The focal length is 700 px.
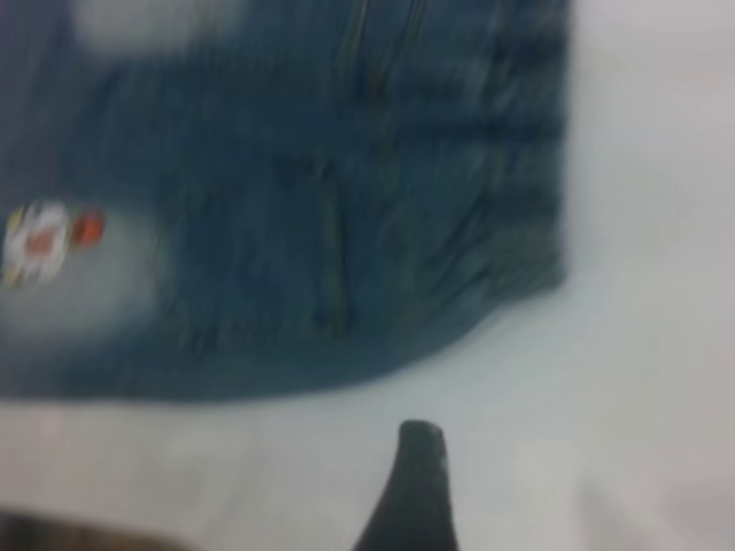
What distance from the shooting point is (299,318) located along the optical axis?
42.8cm

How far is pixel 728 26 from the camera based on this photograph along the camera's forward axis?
1.287ft

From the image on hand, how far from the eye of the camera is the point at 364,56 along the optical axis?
1.474ft

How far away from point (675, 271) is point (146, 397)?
1.072 ft

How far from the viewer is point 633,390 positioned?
1.191 feet

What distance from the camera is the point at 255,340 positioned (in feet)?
1.431

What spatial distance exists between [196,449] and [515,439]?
0.196m

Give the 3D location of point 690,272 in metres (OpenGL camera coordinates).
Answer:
(0.171, 0.005, -0.367)

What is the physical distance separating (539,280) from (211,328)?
8.10 inches

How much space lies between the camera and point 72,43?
1.794ft

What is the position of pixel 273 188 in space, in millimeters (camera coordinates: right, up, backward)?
(-56, 60, -452)

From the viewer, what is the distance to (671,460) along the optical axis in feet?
1.150

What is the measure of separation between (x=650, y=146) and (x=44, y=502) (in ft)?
1.439

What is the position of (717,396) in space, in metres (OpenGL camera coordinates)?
(0.177, -0.057, -0.350)

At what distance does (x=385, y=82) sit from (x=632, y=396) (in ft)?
0.774

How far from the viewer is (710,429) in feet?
1.141

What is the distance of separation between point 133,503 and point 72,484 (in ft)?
0.162

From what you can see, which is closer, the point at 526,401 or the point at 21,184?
the point at 526,401

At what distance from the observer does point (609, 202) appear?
389mm
